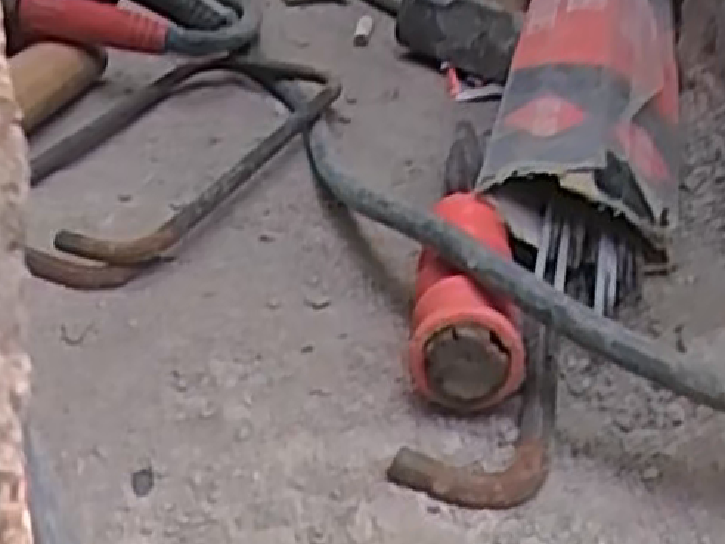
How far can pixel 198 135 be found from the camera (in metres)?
0.503

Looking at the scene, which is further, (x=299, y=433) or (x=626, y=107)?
(x=626, y=107)

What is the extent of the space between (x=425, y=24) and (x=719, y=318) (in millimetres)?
301

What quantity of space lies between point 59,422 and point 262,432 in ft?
0.191

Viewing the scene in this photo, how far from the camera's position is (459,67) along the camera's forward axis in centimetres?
59.4

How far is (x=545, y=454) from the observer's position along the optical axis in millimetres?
324

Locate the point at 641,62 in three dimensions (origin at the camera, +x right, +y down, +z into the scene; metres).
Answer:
(0.123, -0.092, 0.487)

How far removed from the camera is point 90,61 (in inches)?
20.39

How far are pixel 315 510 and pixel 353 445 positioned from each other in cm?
3.0

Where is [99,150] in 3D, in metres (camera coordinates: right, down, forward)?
(-0.115, -0.053, 0.478)

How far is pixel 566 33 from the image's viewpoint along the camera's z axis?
496 millimetres

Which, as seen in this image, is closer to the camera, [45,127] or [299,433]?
[299,433]

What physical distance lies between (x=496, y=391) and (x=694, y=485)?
61mm

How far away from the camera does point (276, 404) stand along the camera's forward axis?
1.115 ft

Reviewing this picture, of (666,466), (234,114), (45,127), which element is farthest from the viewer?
(234,114)

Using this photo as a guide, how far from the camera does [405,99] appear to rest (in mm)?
574

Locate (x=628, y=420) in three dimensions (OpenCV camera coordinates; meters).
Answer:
(0.082, 0.046, 0.349)

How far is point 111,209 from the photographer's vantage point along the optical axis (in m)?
0.429

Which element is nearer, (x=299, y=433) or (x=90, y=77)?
(x=299, y=433)

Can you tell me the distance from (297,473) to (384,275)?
0.116 m

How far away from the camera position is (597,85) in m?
0.451

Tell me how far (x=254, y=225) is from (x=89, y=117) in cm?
11.0

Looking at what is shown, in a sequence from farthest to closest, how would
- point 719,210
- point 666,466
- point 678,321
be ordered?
point 719,210 > point 678,321 > point 666,466
